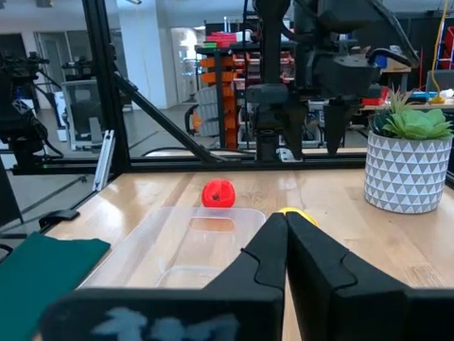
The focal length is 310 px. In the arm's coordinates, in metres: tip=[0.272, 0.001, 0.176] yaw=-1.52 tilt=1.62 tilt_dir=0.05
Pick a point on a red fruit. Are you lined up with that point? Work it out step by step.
Red fruit: pixel (218, 192)
Going straight down, the gripper lands: below the image
Offset right in the image: about -0.076 m
Offset up in the image: about 0.389 m
Image right, in the arm's axes = (cos(yaw), sin(yaw)) = (cos(-1.52), sin(-1.52)) = (0.051, -0.999)
Image up, in the arm's axes = (-sin(yaw), cos(yaw)) = (0.999, 0.051)
Move = offset right * image right + offset up * image up = -0.076 * (0.051, -0.999) + 0.389 * (0.999, 0.051) = (0.385, 0.096) m
New position = tip + move = (0.272, 0.001) + (0.385, 0.096) = (0.657, 0.097) m
Distance to move = sqrt(0.385^2 + 0.096^2) = 0.397 m
Lined up (within 0.02 m)? 0.397 >= 0.02, so no
